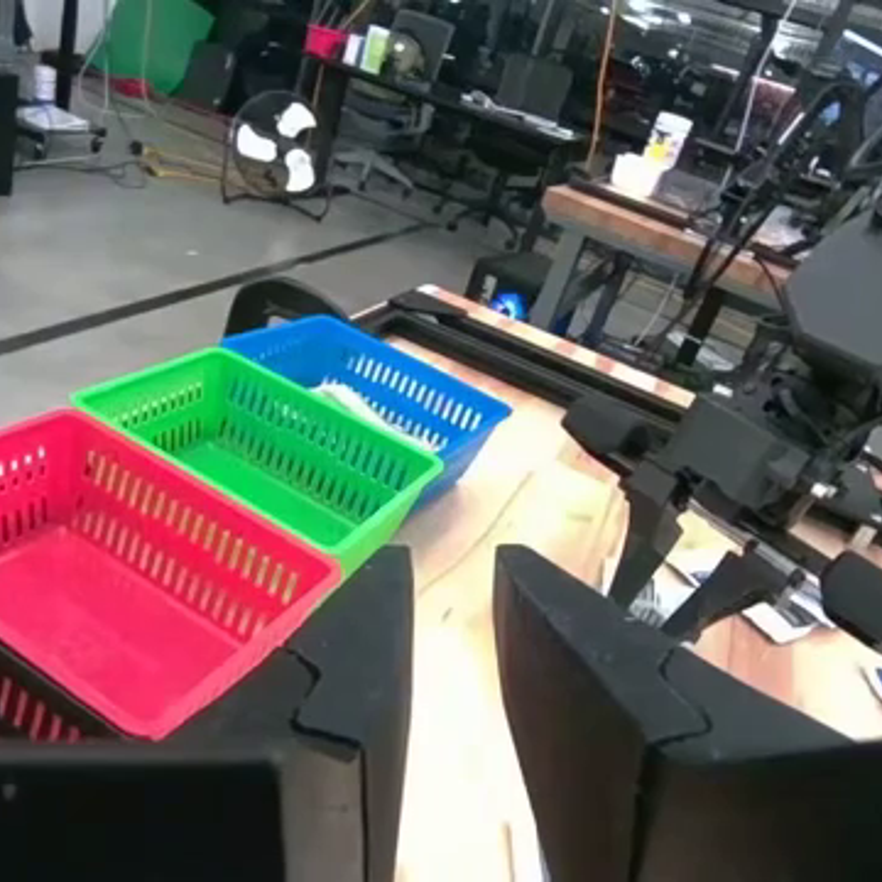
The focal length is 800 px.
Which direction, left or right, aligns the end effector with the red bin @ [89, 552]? Left
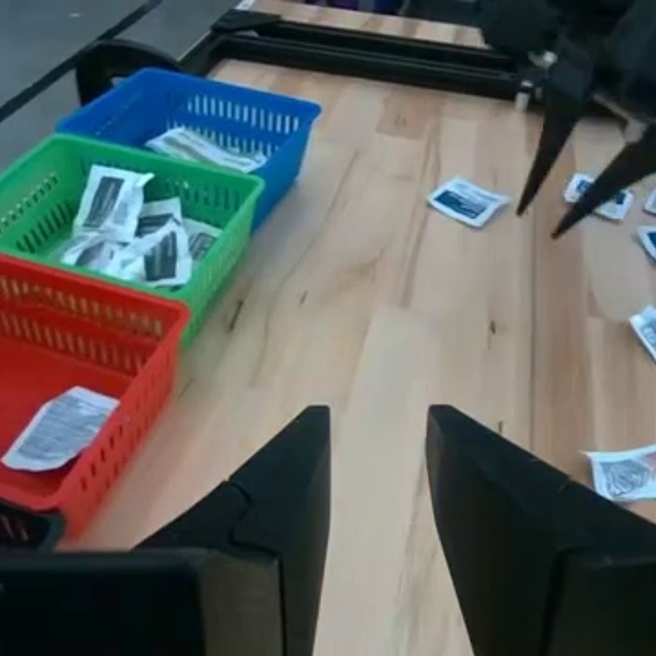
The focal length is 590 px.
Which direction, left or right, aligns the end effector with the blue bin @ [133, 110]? Left
